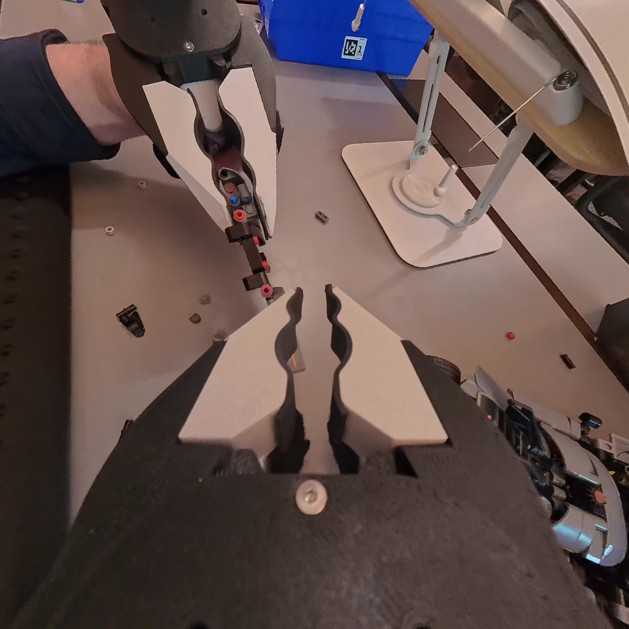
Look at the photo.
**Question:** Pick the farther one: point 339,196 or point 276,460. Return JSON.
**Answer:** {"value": "point 339,196"}

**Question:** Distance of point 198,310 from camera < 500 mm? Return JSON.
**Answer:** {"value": true}

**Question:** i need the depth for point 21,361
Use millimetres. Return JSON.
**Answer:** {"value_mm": 185}

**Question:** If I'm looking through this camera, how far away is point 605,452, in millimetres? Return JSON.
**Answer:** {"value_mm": 202}

